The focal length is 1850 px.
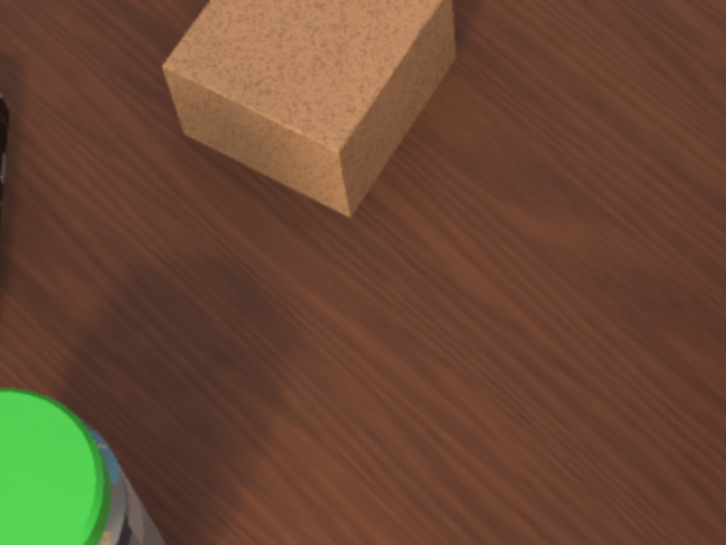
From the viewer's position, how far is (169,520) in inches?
26.63

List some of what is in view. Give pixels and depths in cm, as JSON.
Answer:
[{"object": "jar", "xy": [33, 544], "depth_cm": 54.1}, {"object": "box", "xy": [314, 60], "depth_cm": 69.6}]

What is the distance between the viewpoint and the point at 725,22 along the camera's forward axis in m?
0.752

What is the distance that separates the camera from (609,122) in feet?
2.413

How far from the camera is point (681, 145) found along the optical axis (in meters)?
0.728

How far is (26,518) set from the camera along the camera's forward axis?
544 millimetres

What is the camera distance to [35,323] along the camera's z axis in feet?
2.349
